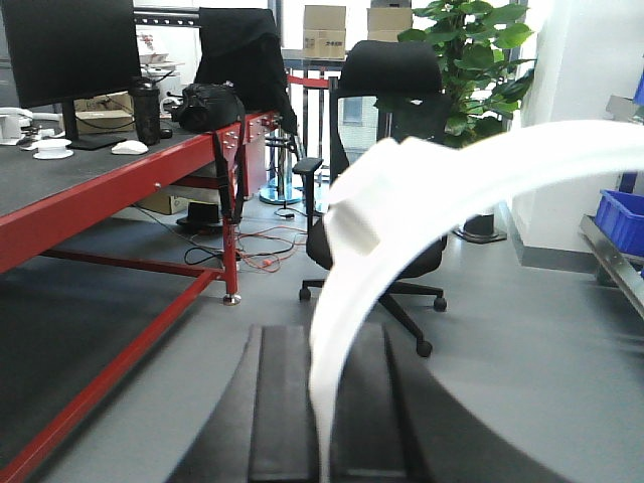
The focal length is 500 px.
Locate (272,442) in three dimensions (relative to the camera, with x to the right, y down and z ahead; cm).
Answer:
(-0.7, 3.2, 7.4)

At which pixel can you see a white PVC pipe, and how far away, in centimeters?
(453, 171), 8.1 centimeters

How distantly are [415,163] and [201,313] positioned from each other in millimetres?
2231

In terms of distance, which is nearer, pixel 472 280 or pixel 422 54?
pixel 422 54

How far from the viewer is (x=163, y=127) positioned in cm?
187.1

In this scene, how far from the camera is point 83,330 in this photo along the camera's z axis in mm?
2072

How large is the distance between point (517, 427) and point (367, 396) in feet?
5.84

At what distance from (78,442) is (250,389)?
1705 mm

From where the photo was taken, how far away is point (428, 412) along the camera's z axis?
7.5cm

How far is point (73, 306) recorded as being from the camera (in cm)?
225.9

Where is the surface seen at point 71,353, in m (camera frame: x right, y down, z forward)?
(-0.944, 0.487, 1.919)

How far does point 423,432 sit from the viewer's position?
2.75 inches

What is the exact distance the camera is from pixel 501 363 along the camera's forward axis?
1.93 metres

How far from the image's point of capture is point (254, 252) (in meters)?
2.87

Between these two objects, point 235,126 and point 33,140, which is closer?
point 33,140

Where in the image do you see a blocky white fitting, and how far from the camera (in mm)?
[366, 201], 89 mm

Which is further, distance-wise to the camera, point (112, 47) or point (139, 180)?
point (112, 47)

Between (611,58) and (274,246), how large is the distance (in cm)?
196.1

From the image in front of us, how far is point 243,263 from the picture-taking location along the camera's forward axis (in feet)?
8.90

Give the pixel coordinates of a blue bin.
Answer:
(620, 220)
